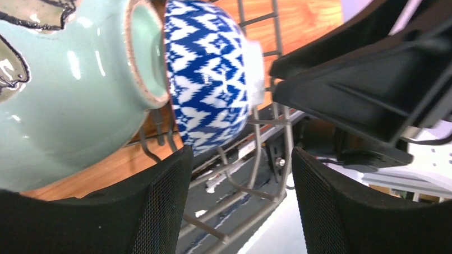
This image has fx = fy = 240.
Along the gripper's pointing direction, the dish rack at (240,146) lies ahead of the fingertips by 9 cm.
